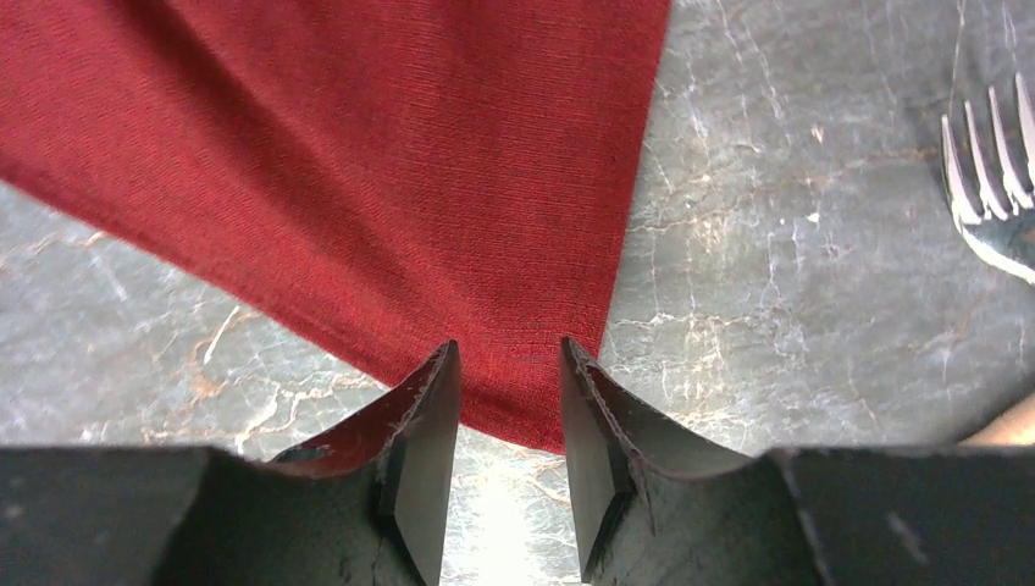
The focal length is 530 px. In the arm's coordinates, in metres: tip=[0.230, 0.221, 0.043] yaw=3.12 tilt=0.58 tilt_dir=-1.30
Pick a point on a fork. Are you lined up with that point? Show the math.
Fork: pixel (997, 222)
Spot straight below the gripper: (529, 310)
Error right in the image ≈ 0.134 m
Error up in the image ≈ 0.035 m
Image right, in the arm's axes = (cos(yaw), sin(yaw)) = (cos(3.12), sin(3.12)) = (-1.000, 0.022)
Image up, in the arm's axes = (-sin(yaw), cos(yaw)) = (-0.022, -1.000)
Move = error right × image right + error up × image up = 0.134 × (-1.000, 0.022) + 0.035 × (-0.022, -1.000) = (-0.135, -0.032) m
Target = tip + move = (0.230, 0.221) + (-0.135, -0.032) = (0.095, 0.189) m
Distance to move = √((-0.135)² + (-0.032)²) = 0.139 m
Lined up (within 0.02 m)? 0.139 ≥ 0.02, so no
